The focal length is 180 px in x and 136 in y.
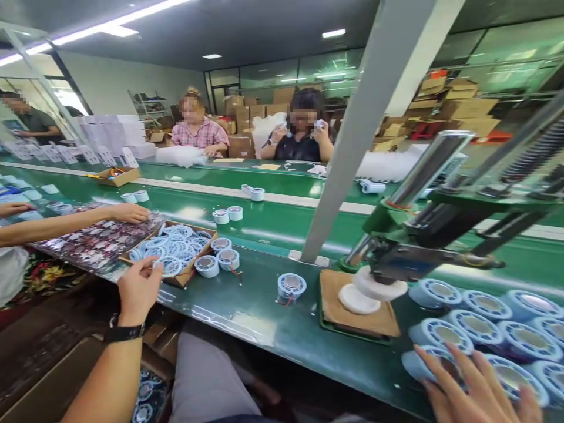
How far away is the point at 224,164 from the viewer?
1.27 m

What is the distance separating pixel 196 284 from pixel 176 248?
13.4cm

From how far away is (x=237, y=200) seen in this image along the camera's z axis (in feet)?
2.81

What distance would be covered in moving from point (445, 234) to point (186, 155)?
1407 mm

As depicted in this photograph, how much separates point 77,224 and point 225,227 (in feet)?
1.57

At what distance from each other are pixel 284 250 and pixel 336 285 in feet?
0.57

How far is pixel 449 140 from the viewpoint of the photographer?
0.26 metres

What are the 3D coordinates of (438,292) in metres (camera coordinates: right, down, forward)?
(0.292, 0.209, 0.445)

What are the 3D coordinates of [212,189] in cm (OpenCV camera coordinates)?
(-32.8, -13.8, 82.6)

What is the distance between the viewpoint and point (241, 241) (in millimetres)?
572

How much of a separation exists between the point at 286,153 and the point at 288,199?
62.9 centimetres

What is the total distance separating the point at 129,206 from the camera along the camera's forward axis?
1.774ft

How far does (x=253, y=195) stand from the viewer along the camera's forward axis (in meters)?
0.79

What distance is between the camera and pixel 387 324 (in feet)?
1.27

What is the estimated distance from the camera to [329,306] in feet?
1.29

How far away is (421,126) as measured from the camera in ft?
13.82

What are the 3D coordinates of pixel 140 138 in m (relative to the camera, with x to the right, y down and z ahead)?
(-1.210, -0.846, 1.365)
